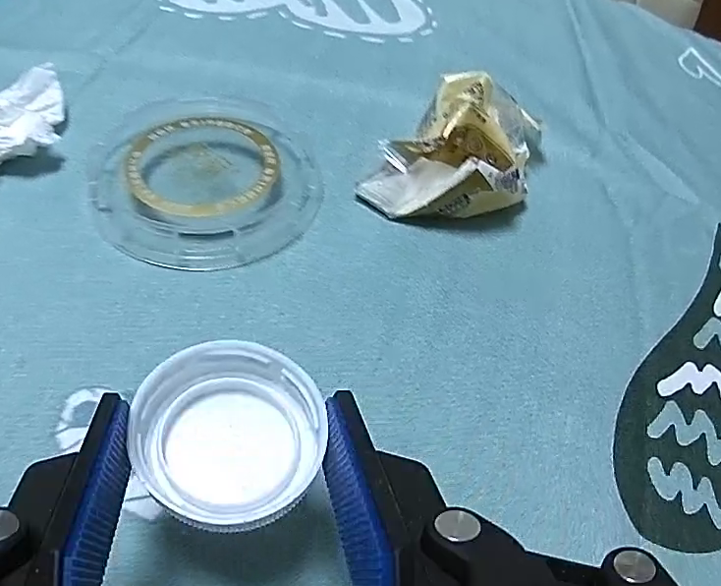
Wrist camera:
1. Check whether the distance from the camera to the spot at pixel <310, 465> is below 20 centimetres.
yes
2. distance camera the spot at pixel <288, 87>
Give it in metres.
about 0.270 metres
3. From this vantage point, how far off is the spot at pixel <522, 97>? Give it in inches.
about 11.6 inches
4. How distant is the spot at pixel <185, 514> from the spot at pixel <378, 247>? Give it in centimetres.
about 12.6 centimetres
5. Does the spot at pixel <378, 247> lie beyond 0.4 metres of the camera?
no
